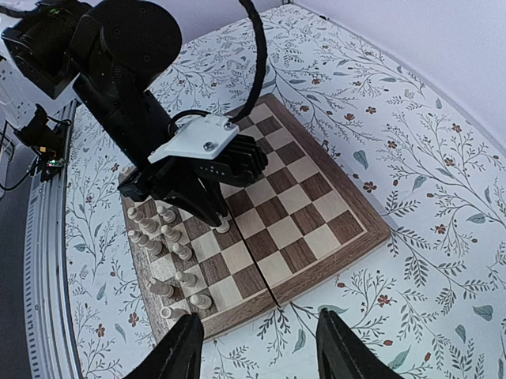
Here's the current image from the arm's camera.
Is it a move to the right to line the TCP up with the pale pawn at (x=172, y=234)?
no
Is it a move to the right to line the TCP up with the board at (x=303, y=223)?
yes
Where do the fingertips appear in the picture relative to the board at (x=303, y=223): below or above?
below
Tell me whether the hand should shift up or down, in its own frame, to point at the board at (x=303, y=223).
down
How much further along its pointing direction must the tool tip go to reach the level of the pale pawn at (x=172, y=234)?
0.199 meters
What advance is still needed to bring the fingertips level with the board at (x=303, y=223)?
0.186 meters
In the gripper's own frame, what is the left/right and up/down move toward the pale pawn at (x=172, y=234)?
0.099 meters to the left and 0.098 meters down
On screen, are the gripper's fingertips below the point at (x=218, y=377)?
no
